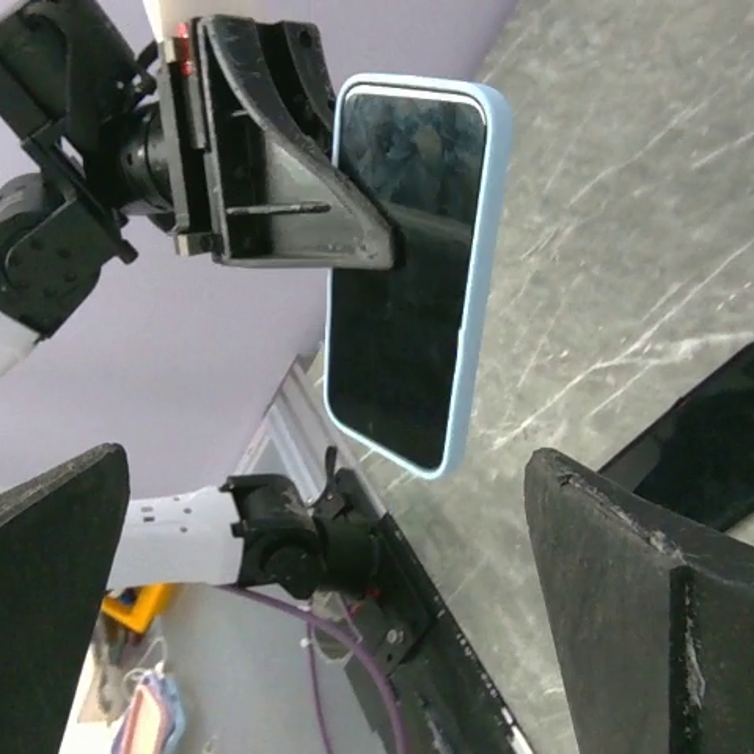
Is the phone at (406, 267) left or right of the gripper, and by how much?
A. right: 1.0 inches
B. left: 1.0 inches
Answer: A
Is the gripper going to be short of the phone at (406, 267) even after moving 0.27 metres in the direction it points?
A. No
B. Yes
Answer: A
